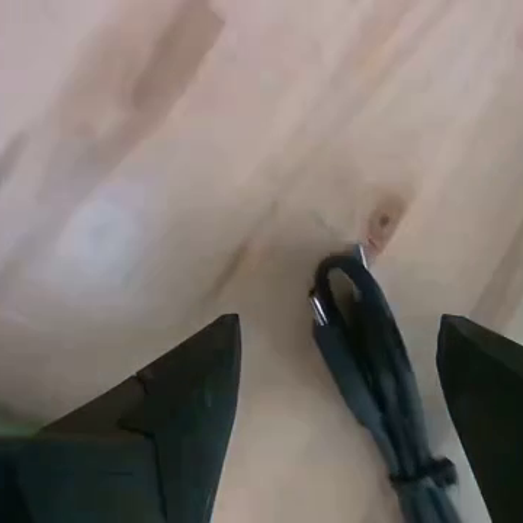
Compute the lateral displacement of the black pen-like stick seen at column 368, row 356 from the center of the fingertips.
0.5 cm to the right

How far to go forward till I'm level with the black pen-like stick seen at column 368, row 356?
0.6 cm

